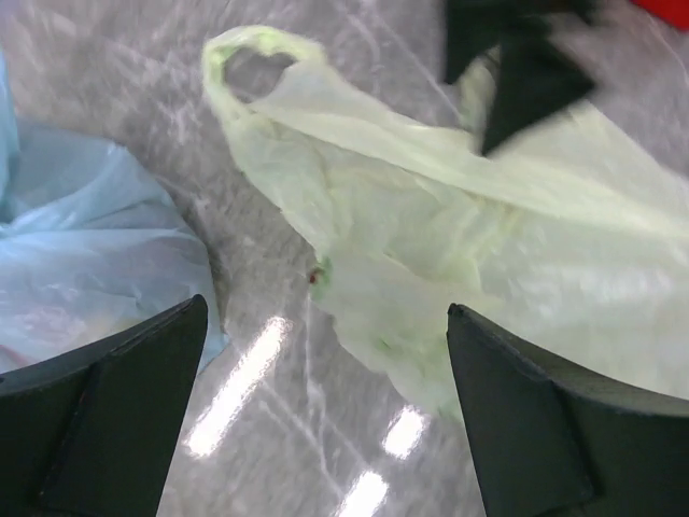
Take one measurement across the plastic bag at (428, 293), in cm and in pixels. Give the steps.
Actual size ≈ 23.3 cm
Endpoints: (404, 395), (467, 134)
Size in pixels = √((467 − 404)² + (395 − 134)²) = 268 px
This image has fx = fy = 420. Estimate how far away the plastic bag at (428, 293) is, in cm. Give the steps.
Distance = focal length × actual size / size in pixels = 420 × 23.3 / 268 = 36.5 cm
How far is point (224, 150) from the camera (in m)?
0.390
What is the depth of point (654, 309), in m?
0.368
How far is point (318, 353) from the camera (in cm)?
36.6
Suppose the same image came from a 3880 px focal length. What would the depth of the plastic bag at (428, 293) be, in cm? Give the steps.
Distance = focal length × actual size / size in pixels = 3880 × 23.3 / 268 = 337.3 cm
